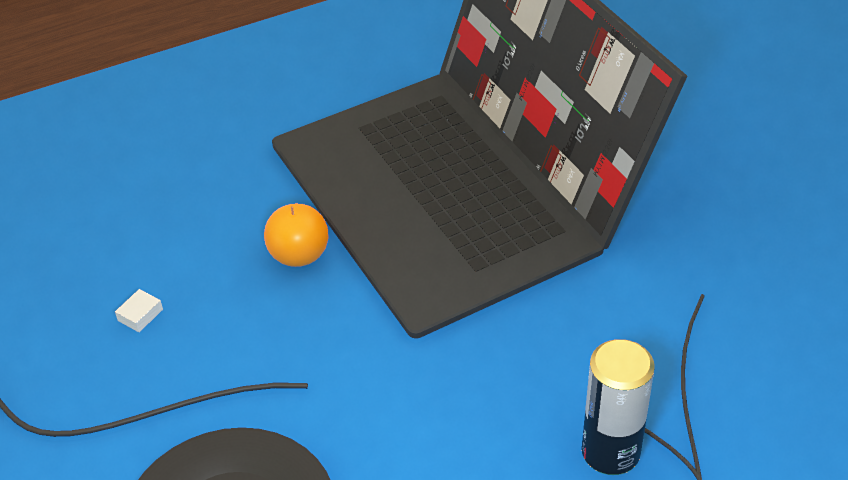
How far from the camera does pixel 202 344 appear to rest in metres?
1.22

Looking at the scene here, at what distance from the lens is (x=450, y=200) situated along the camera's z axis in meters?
1.33

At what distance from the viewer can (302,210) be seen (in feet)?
4.14

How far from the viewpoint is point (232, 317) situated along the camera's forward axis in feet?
4.08

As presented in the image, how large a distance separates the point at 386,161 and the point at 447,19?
0.29 m

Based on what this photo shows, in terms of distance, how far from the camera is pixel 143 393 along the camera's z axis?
118.1 cm

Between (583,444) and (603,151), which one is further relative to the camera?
(603,151)

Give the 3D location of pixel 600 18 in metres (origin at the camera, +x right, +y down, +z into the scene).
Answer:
(0.178, -0.224, 1.242)

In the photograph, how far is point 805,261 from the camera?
49.96 inches

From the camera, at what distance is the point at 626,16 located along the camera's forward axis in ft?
5.16

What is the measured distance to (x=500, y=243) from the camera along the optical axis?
1.28m

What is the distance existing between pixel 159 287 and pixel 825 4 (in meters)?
0.92

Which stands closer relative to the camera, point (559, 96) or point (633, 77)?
point (633, 77)

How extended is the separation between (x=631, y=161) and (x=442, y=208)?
0.22 meters

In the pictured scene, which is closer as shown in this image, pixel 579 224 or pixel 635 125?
pixel 635 125

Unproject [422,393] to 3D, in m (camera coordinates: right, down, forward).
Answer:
(-0.001, 0.146, 1.169)

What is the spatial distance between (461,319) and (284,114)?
383 millimetres
